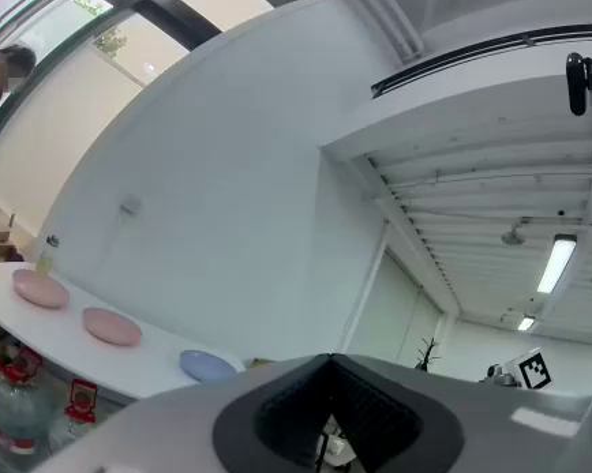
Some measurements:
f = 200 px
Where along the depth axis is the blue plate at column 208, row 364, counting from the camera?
794 mm.
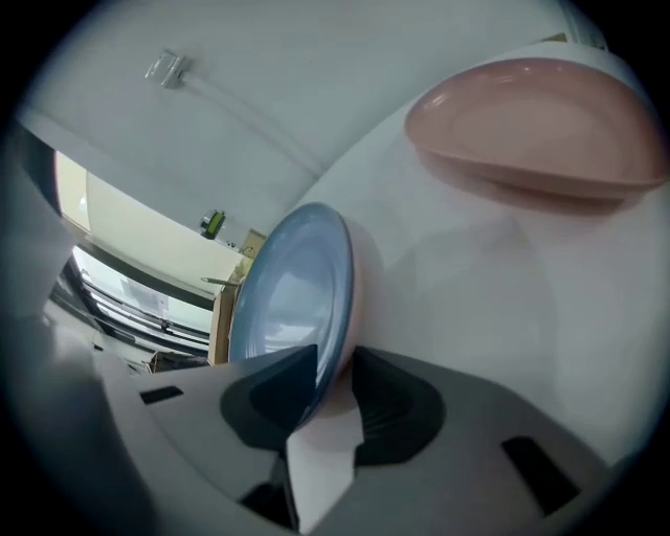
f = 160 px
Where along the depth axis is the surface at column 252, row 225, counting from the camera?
446 mm.
